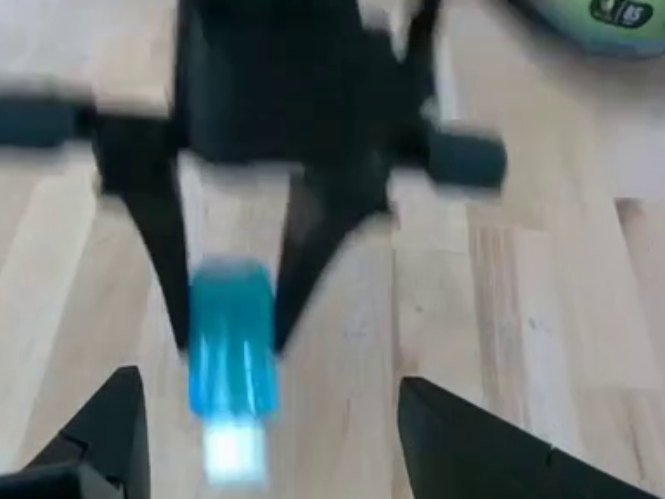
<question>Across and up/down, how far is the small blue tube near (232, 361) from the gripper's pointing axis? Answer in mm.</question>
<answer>22 mm left, 42 mm down</answer>
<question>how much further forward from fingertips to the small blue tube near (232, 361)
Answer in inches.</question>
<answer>4.0 in</answer>
